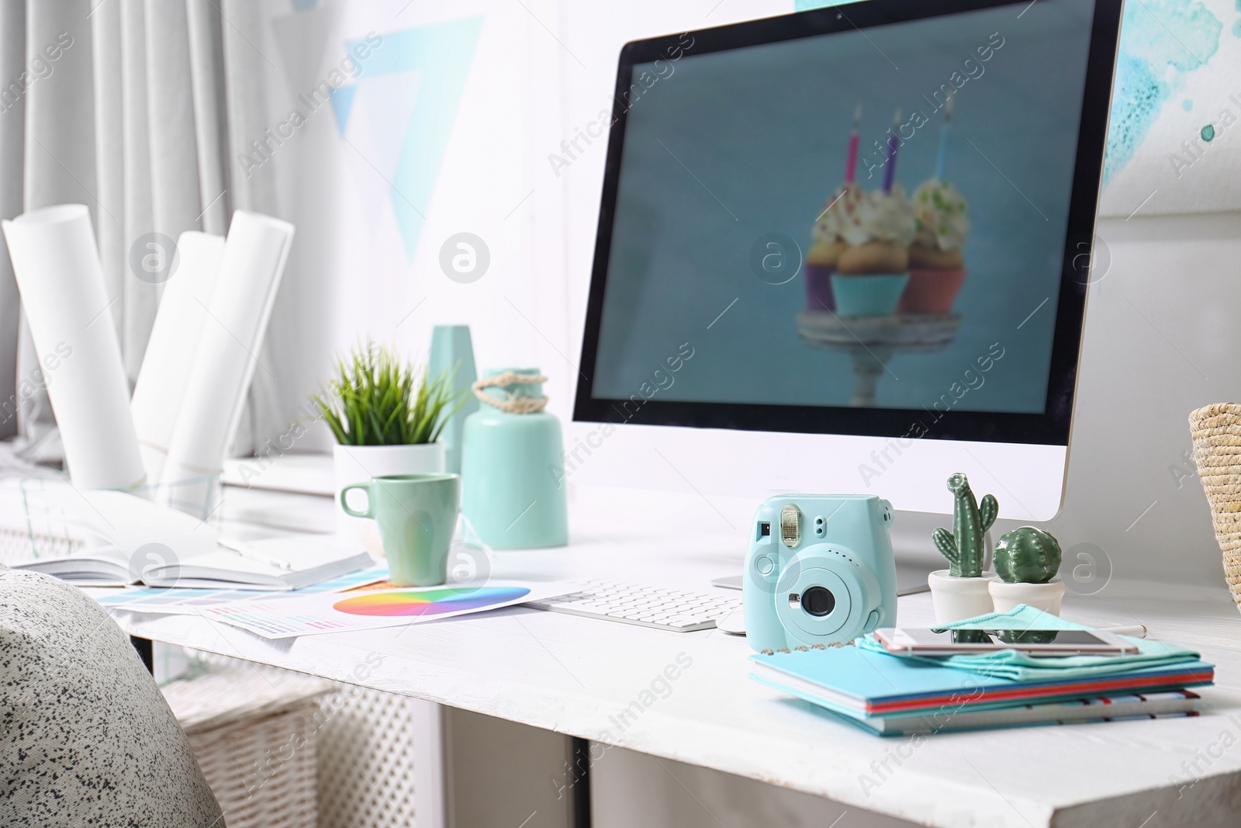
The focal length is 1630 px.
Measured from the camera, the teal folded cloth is 0.811 meters away.
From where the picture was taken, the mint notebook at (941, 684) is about 0.801 meters away.
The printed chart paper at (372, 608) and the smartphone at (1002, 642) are 0.444 meters apart.
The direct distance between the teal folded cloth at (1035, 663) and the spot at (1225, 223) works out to 0.533 meters.
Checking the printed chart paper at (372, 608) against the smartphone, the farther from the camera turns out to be the printed chart paper.
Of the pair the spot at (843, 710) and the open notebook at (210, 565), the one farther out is the open notebook at (210, 565).
